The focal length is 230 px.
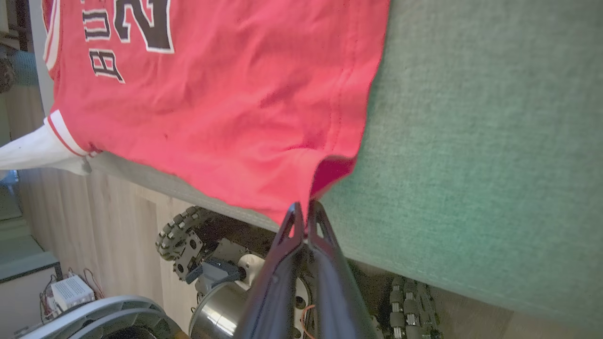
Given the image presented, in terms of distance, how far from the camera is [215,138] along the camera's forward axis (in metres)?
0.167

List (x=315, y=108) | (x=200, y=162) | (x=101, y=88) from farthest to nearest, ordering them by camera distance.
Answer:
(x=101, y=88), (x=200, y=162), (x=315, y=108)

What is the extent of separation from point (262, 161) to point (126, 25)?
0.565 feet

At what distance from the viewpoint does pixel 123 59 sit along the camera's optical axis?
0.200 m

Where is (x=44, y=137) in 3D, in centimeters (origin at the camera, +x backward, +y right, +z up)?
(-24.7, -28.6, 3.5)

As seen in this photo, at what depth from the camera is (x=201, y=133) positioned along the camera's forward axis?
0.170 metres

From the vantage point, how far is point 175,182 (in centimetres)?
23.4

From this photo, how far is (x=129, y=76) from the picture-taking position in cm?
20.2

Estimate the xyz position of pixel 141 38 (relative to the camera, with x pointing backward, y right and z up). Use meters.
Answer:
(-0.182, -0.128, 0.104)

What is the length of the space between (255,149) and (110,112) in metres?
0.175

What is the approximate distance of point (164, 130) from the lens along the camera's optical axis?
7.61 inches

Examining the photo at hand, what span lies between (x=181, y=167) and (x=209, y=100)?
58 millimetres

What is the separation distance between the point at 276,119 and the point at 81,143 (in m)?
0.239

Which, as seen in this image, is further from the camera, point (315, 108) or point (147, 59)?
point (147, 59)

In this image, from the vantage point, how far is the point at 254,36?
0.136m

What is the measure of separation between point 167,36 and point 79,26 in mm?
143

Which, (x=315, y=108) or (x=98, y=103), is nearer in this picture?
(x=315, y=108)

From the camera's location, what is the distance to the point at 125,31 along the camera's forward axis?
0.624 feet

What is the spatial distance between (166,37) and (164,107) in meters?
0.051

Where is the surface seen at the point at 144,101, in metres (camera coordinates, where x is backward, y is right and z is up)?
(-0.194, -0.131, 0.057)

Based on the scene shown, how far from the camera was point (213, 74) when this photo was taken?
0.519ft

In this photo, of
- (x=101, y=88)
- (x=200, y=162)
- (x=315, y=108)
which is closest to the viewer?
(x=315, y=108)
